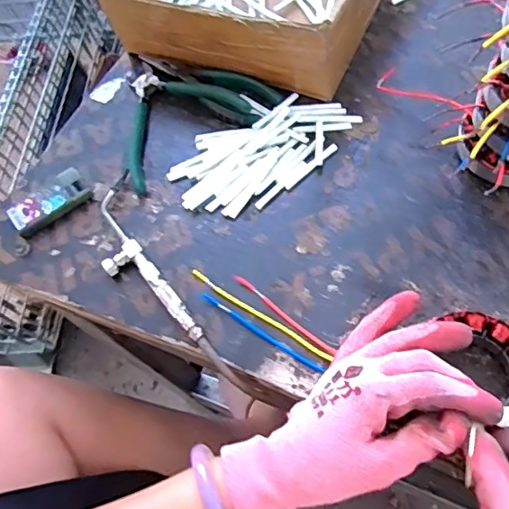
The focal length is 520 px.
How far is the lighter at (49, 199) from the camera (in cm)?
45.7
